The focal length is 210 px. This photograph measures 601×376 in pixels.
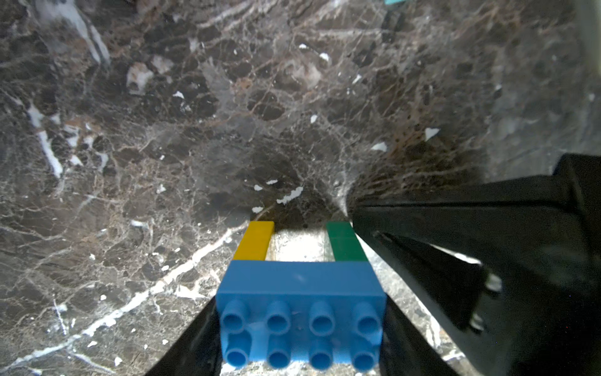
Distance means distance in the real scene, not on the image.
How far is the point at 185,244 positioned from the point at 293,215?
7.4 centimetres

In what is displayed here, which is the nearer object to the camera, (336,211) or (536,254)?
(536,254)

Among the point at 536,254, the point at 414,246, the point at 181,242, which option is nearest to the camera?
the point at 536,254

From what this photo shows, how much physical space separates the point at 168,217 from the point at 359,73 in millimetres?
139

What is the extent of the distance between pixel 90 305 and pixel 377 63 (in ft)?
0.797

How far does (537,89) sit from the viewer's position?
0.111m

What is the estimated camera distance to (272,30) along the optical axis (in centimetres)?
10.7

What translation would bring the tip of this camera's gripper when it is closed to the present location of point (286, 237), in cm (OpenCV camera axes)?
(-0.6, -1.7, 4.1)

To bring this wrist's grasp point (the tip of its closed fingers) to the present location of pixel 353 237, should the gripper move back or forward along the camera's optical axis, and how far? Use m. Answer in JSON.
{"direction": "forward", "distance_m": 0.019}

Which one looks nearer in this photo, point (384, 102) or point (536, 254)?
point (536, 254)

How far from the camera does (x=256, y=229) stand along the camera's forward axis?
12.3 cm

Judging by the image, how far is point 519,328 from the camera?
0.066 m

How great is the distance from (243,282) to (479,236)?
85mm

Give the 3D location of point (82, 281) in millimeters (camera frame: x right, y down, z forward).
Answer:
(-150, 66, 148)

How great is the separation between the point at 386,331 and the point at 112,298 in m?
0.183

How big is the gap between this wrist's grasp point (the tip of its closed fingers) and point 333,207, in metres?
0.055

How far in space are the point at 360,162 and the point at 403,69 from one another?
0.164 feet

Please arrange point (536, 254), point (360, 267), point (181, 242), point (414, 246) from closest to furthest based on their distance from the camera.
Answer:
point (536, 254)
point (360, 267)
point (414, 246)
point (181, 242)

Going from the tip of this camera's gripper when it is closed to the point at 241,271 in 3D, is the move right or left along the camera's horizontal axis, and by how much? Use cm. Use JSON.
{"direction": "left", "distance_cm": 2.2}

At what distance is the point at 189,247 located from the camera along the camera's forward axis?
139 mm

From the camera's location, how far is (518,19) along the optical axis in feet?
0.340

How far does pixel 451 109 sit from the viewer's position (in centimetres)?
11.5

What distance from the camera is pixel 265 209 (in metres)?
0.132

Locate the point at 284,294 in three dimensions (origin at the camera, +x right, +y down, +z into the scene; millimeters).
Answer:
(-4, 38, 77)

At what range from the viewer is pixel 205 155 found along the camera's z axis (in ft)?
0.407

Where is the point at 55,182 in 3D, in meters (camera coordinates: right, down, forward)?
(-0.149, 0.000, 0.130)
